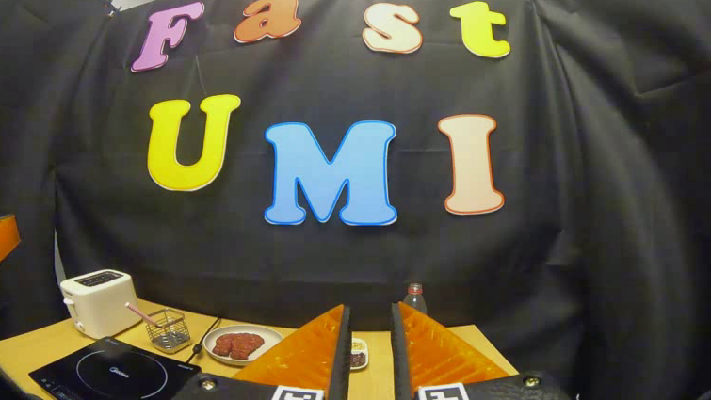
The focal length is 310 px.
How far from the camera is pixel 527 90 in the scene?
2.544ft

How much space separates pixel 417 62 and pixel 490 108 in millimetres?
264

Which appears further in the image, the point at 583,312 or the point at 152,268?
the point at 152,268

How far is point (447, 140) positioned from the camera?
2.564ft

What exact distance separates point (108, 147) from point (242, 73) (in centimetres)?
58.8

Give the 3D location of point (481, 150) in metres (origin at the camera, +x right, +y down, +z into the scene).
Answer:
(0.348, -0.153, 0.774)

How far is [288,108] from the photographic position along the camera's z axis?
804 millimetres

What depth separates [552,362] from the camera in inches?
25.43

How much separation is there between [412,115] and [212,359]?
34.49 inches

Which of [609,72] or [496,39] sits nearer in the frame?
[609,72]

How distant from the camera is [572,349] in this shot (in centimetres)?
61.4

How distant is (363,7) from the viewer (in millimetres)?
810

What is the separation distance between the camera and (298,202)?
2.620 ft

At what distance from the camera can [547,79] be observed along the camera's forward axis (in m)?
0.748

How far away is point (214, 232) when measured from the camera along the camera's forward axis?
2.652 feet

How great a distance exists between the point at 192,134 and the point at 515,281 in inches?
42.71

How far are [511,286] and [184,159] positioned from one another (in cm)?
106.4

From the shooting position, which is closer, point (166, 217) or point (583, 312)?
point (583, 312)

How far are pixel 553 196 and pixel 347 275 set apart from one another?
642mm

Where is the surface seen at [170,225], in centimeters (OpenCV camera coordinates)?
(-57.0, 9.8, 81.2)

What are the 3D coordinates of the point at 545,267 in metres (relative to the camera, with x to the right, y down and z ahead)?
(0.548, 0.234, 0.737)
